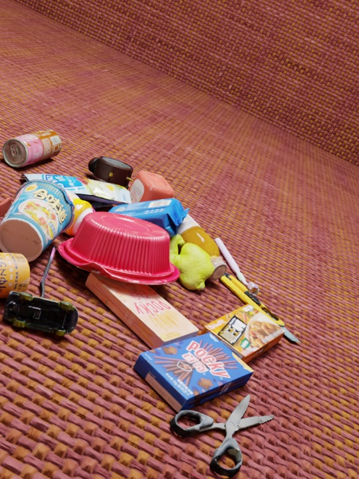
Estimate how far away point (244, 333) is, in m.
0.913
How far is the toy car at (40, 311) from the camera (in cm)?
75.1
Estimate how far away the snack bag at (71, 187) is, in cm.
112.4
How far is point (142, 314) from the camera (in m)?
0.860
